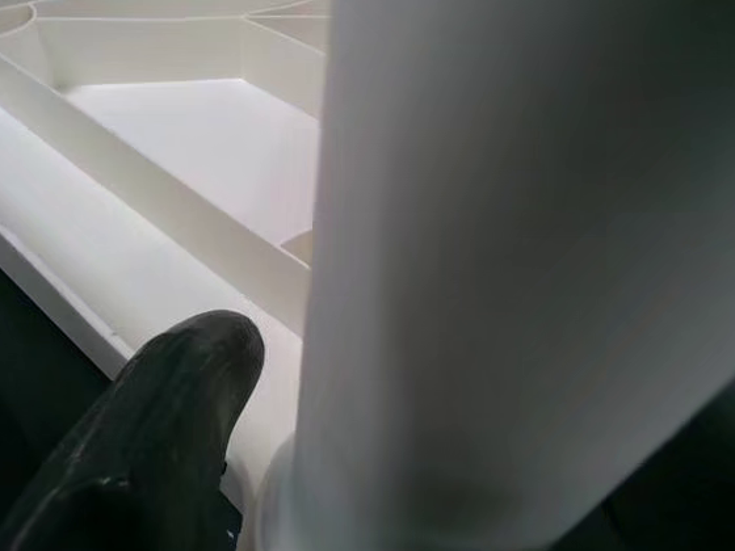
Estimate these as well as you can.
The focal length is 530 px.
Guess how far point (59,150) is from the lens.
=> about 18.0 cm
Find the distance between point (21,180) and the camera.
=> about 18.5 cm
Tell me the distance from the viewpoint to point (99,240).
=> about 18.2 cm
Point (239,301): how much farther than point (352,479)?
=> about 8.2 cm
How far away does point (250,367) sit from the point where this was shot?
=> about 7.8 cm
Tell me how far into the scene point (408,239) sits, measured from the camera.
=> about 6.7 cm
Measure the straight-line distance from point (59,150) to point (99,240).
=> about 3.4 cm
